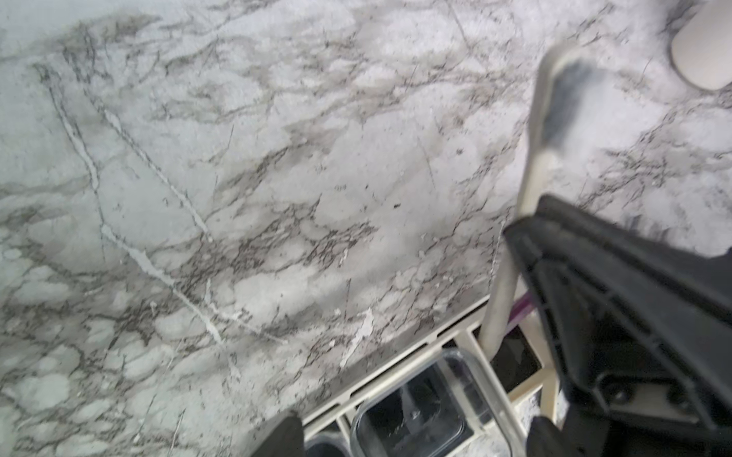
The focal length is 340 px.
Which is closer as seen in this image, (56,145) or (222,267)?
(222,267)

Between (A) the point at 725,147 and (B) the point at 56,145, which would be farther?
(A) the point at 725,147

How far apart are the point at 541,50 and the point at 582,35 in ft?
0.200

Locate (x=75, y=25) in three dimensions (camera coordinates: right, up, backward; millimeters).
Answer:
(-251, 167, -345)

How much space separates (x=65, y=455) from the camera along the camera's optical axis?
0.834 feet

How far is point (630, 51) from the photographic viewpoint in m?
0.372

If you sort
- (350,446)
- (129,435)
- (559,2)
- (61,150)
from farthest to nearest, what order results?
1. (559,2)
2. (61,150)
3. (129,435)
4. (350,446)

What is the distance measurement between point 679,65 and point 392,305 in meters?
0.423

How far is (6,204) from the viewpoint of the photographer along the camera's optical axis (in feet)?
0.980

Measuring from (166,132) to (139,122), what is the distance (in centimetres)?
2.3

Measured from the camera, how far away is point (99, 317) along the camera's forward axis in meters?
0.278

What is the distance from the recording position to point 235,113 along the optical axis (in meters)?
0.328

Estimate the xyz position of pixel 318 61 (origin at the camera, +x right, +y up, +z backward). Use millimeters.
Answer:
(-43, 151, -347)

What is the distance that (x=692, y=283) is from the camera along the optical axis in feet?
0.283

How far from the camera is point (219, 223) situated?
30.0cm

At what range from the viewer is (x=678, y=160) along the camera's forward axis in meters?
0.335

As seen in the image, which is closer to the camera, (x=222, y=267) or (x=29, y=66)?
(x=222, y=267)

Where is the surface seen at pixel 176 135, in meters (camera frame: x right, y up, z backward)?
(-0.158, 0.074, -0.320)

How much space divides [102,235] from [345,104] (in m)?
0.221

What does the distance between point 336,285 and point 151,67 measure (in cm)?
24.7

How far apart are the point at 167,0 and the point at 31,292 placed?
0.262 m

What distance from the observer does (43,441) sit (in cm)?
25.6

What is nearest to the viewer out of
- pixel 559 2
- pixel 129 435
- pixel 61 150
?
pixel 129 435
